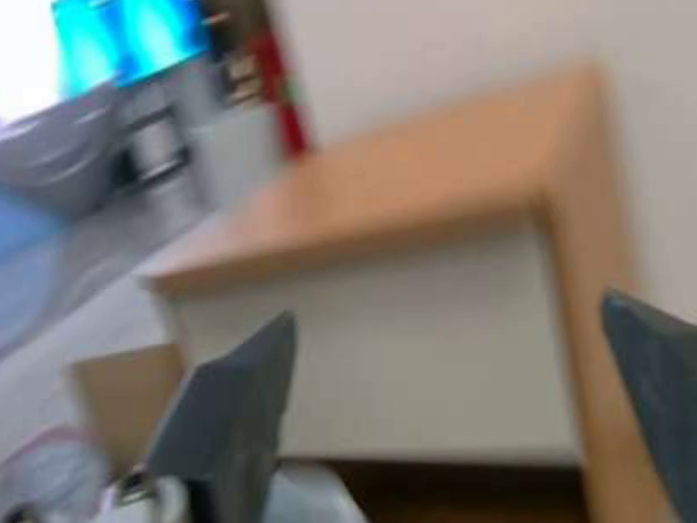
**Question:** Looking at this photo, is the spot at pixel [510, 221] or the spot at pixel [493, 7] farther from where the picture was taken? Reply in plain English.
**Answer:** Between the spot at pixel [510, 221] and the spot at pixel [493, 7], the one lying at greater depth is the spot at pixel [493, 7].

**Question:** Would you say the spot at pixel [451, 325] or the spot at pixel [495, 208] is farther from the camera? Reply in plain English.
**Answer:** Of the two, the spot at pixel [451, 325] and the spot at pixel [495, 208], the farther is the spot at pixel [451, 325].

**Question:** Estimate how far from the lens the spot at pixel [581, 2] is. (Unit: mm) Roughly is fine. Reply in plain English.
**Answer:** The spot at pixel [581, 2] has a depth from the camera of 647 mm.

**Question:** Tell me how far it is between the spot at pixel [581, 2] and the spot at pixel [495, 208]. (Unit: mm) Roughly is fine. Reply in plain English.
**Answer:** The distance separating the spot at pixel [581, 2] and the spot at pixel [495, 208] is roughly 383 mm.

**Question:** Is the spot at pixel [670, 203] less than 1300 mm from the camera? (yes/no)
**Answer:** Yes.

